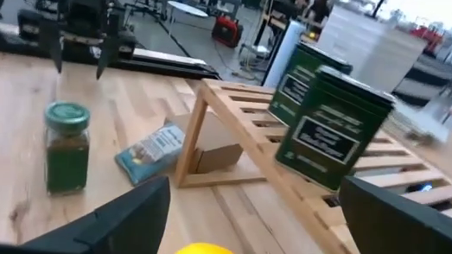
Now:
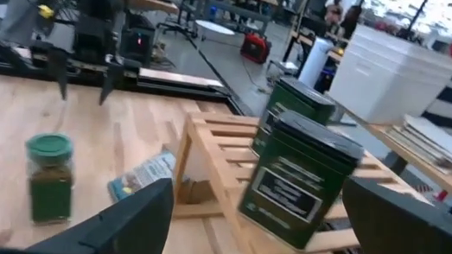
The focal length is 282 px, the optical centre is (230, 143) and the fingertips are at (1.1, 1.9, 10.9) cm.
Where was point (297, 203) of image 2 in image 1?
[336, 147]
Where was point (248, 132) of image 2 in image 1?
[263, 98]
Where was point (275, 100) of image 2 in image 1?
[295, 64]
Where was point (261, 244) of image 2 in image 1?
[302, 187]
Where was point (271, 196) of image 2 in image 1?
[311, 143]
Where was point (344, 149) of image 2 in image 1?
[380, 94]
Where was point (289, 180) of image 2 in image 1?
[330, 126]
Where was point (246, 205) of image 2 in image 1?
[284, 154]
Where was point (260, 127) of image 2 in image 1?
[279, 91]
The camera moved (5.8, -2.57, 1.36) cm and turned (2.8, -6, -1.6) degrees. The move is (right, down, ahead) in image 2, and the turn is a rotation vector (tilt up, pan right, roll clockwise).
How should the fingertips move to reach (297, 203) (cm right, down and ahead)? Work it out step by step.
In image 1: (336, 147)
Lens distortion: small
With the camera's turn undone = (336, 147) rotated by (-2.8, 6, 1.6) degrees = (371, 165)
Parallax in x = 371 - 297 = 74 px
Pixels from centre = 371 - 230 = 141 px
Depth = (focal length × move right - pixels from centre × move ahead) / parallax = (282 × 5.8 - 141 × 1.36) / 74 = (1635.6 - 191.76) / 74 = 1443.84 / 74 = 19.5 cm
Right of the camera = (x - centre x) × depth / focal length = (297 - 230) × 19.5 / 282 = 4.6 cm
Down from the camera = (y - centre y) × depth / focal length = (203 - 143) × 19.5 / 282 = 4.1 cm
Offset = (right, down, depth) - fingertips = (4.6, 4.1, 19.5) - (1.1, 1.9, 10.9) = (3.5, 2.2, 8.6) cm
Between the fingers? no
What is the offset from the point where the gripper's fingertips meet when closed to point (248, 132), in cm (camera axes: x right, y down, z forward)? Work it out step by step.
In image 1: (263, 98)
Lens distortion: small
With the camera's turn undone = (263, 98) rotated by (-2.8, 6, 1.6) degrees = (294, 113)
Parallax in x = 294 - 248 = 46 px
Pixels from centre = 294 - 230 = 64 px
Depth = (focal length × move right - pixels from centre × move ahead) / parallax = (282 × 5.8 - 64 × 1.36) / 46 = (1635.6 - 87.04) / 46 = 1548.56 / 46 = 33.7 cm
Right of the camera = (x - centre x) × depth / focal length = (248 - 230) × 33.7 / 282 = 2.2 cm
Down from the camera = (y - centre y) × depth / focal length = (132 - 143) × 33.7 / 282 = -1.3 cm
Offset = (right, down, depth) - fingertips = (2.2, -1.3, 33.7) - (1.1, 1.9, 10.9) = (1.1, -3.2, 22.8) cm
Between the fingers? no
